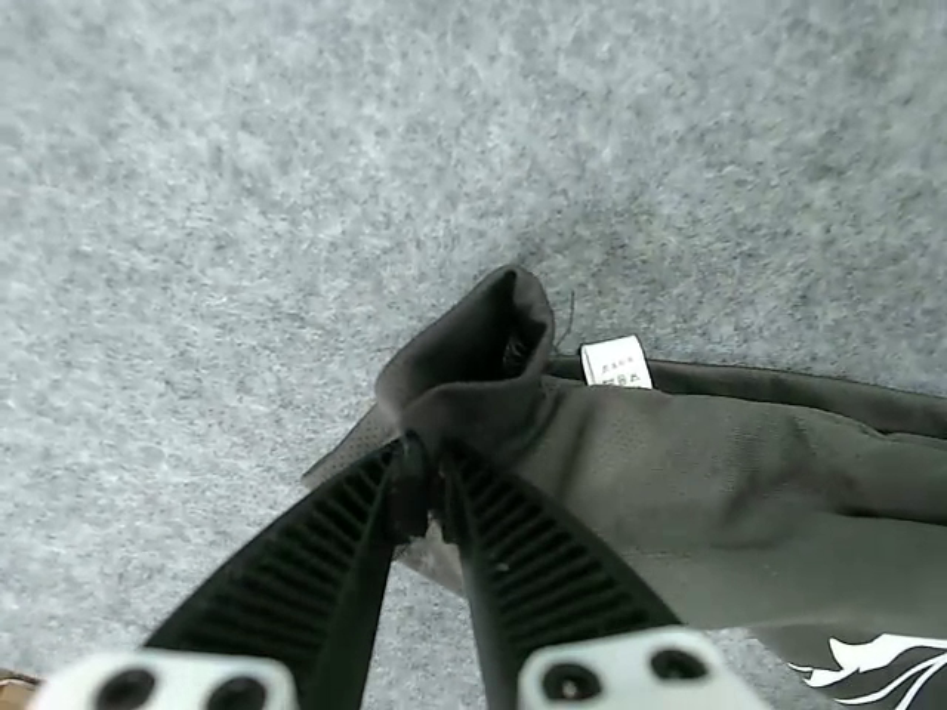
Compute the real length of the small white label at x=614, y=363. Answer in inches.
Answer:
0.6 inches
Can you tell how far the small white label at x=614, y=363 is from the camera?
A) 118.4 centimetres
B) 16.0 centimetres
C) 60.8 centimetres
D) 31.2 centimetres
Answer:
B
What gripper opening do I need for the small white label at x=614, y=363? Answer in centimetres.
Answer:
1.1 centimetres
